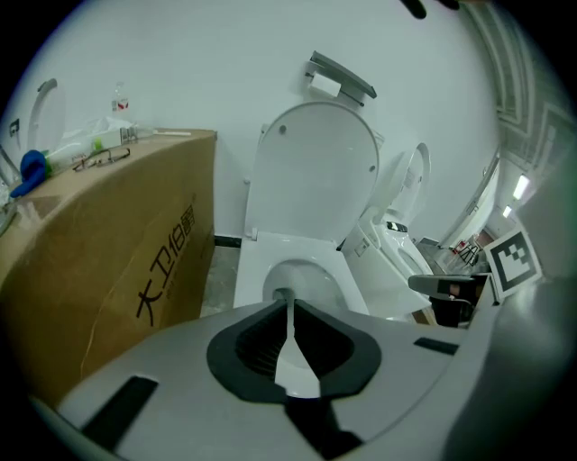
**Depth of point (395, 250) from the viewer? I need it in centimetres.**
Point (395, 250) sits about 55.4 centimetres away.

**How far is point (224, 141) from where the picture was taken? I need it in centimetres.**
47.2 centimetres, roughly.

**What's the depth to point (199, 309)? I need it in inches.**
19.4 inches or so.

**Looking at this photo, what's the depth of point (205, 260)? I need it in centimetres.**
I'd say 58.5 centimetres.

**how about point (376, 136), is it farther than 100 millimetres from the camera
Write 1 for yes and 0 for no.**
1

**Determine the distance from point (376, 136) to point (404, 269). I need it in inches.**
They're about 22.2 inches apart.

